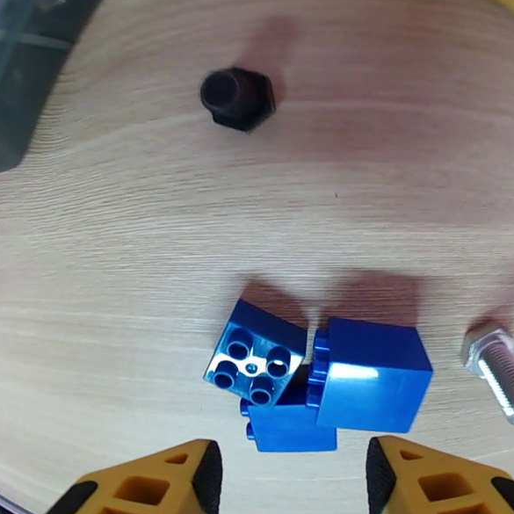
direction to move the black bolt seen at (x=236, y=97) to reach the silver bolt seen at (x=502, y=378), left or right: right
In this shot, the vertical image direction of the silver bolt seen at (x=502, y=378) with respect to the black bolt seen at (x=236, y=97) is down.
